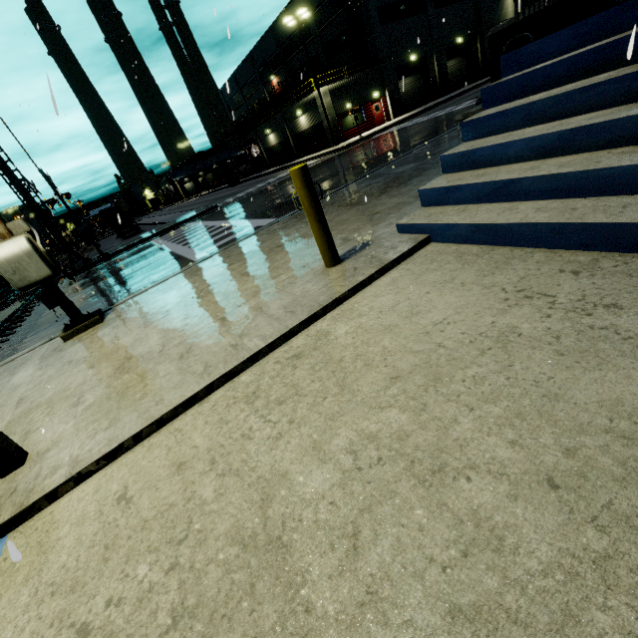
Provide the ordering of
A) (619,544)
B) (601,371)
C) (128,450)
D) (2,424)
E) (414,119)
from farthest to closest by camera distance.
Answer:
(414,119) > (2,424) > (128,450) > (601,371) > (619,544)

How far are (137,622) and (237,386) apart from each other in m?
1.51

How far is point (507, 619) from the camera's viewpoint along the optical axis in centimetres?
103

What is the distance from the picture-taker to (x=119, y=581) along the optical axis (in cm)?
163

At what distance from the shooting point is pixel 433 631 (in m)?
1.07

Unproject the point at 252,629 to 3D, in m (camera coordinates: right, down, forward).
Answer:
(-0.26, 1.22, 1.26)

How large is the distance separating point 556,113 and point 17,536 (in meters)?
6.00

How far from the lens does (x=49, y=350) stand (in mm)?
5551

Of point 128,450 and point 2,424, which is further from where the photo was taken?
point 2,424

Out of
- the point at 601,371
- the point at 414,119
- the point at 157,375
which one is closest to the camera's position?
the point at 601,371

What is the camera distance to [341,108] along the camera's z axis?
101ft

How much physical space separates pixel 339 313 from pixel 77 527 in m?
2.48

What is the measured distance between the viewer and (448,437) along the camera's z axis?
1639 millimetres

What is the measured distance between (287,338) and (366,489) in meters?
1.69

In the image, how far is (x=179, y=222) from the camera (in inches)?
819

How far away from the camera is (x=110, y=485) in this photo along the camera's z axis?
7.38 feet

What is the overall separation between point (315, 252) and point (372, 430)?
3.33 metres

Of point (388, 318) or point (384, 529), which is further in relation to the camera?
point (388, 318)

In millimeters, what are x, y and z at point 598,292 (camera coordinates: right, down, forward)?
(1847, -175, 2107)

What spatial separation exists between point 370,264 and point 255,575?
9.64 ft

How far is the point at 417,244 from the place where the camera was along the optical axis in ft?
12.0

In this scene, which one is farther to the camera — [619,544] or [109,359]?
[109,359]

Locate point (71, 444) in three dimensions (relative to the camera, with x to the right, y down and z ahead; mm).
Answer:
(-2104, 1062, 2709)
